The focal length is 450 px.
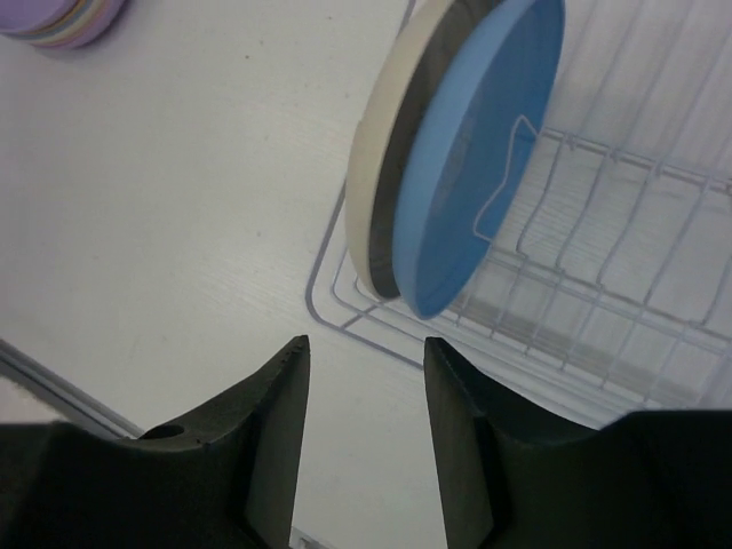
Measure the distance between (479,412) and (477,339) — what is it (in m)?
0.310

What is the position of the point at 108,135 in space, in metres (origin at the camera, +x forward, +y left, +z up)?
(0.497, 0.294, 0.158)

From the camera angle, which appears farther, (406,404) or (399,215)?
(406,404)

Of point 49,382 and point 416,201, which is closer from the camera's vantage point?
point 416,201

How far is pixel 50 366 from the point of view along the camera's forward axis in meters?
0.551

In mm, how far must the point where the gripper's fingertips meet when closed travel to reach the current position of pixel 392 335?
262

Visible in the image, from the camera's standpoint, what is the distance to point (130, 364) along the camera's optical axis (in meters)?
0.510

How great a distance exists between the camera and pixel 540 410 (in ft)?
0.279

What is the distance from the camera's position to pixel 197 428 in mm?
75

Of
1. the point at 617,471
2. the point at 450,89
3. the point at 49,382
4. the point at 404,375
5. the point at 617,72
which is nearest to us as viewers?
the point at 617,471

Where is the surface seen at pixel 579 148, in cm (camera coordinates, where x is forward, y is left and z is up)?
(34.8, -16.2, 10.1)

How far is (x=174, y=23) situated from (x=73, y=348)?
15.30 inches

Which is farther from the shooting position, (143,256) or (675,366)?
(143,256)

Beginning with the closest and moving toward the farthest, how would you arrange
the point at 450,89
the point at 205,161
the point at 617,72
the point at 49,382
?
the point at 450,89
the point at 617,72
the point at 205,161
the point at 49,382

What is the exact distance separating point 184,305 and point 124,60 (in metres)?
0.275

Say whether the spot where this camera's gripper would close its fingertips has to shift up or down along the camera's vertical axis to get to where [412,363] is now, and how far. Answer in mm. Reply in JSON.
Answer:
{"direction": "down", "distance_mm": 53}

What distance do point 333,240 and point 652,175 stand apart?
0.867 feet

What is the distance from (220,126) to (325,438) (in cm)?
32.7

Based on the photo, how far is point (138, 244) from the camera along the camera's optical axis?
1.620 ft

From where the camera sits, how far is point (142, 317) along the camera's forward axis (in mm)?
500

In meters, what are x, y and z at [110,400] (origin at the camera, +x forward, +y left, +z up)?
(0.524, 0.307, -0.145)

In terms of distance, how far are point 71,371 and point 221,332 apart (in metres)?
0.228

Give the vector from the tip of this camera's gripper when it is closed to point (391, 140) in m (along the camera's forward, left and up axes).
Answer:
(0.045, -0.011, 0.083)

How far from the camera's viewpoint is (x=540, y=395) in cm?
37.1

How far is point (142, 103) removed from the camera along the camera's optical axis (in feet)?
1.570

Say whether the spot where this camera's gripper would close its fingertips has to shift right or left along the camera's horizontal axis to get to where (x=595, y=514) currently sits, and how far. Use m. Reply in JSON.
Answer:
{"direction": "right", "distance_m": 0.024}

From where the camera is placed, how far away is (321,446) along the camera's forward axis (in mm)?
438
